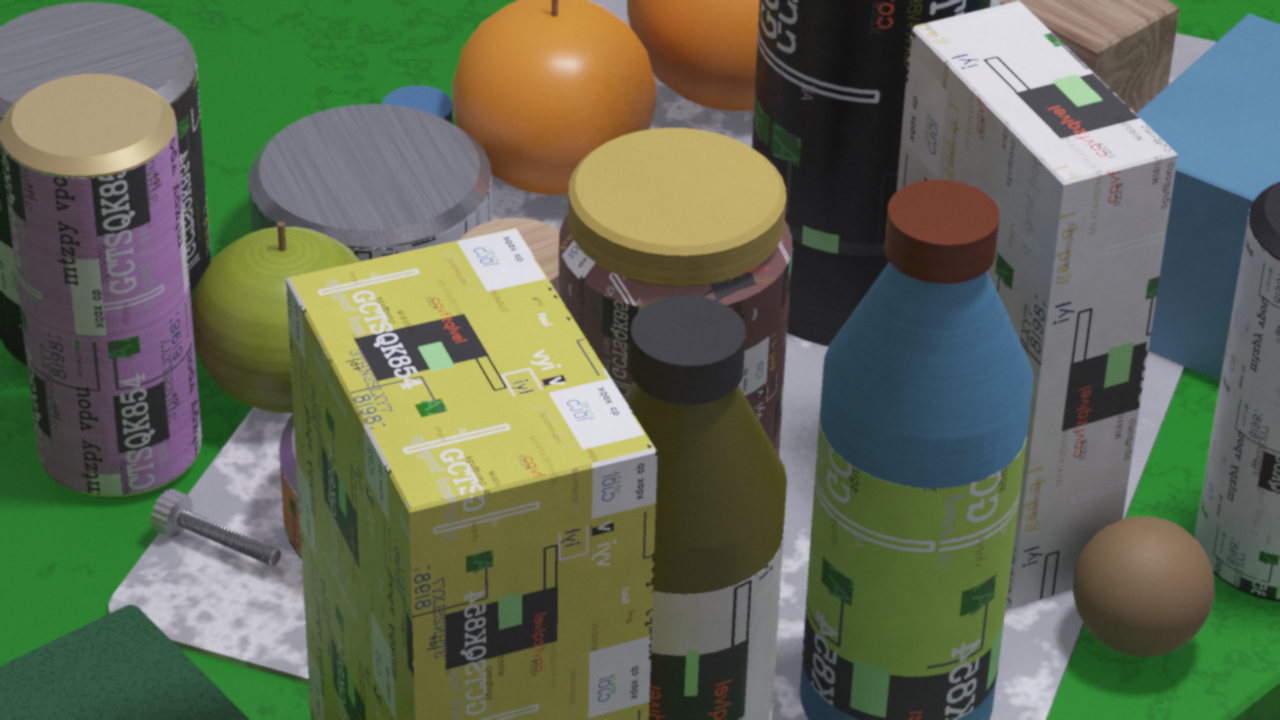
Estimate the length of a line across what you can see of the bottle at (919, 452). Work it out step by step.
True size: about 5.8 cm
Edge pixels: (817, 444), (1023, 461)
Apparent size = sqrt((1023 - 817)^2 + (461 - 444)^2) = 207 px
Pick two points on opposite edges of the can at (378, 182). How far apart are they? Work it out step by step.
True size: about 8.4 cm
Edge pixels: (249, 190), (491, 175)
Apparent size = sqrt((491 - 249)^2 + (190 - 175)^2) = 242 px
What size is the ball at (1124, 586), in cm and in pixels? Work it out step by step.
True size: about 4.2 cm
Edge pixels: (1073, 586), (1214, 586)
Apparent size = 1214 - 1073 = 141 px
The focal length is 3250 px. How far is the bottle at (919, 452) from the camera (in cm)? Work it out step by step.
Distance from the camera = focal length * true size / apparent size = 3250 * 5.8 / 207 = 91.1 cm
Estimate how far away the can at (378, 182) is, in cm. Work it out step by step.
Distance from the camera = focal length * true size / apparent size = 3250 * 8.4 / 242 = 112.8 cm
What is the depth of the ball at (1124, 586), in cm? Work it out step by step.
Distance from the camera = focal length * true size / apparent size = 3250 * 4.2 / 141 = 96.8 cm
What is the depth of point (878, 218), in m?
1.082
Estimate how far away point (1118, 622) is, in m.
0.975
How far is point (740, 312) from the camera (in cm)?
95.4
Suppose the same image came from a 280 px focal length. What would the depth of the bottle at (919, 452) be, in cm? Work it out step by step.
Distance from the camera = focal length * true size / apparent size = 280 * 5.8 / 207 = 7.8 cm
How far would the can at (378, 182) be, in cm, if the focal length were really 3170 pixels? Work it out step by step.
Distance from the camera = focal length * true size / apparent size = 3170 * 8.4 / 242 = 110.0 cm
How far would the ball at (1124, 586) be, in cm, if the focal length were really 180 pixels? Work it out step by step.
Distance from the camera = focal length * true size / apparent size = 180 * 4.2 / 141 = 5.4 cm
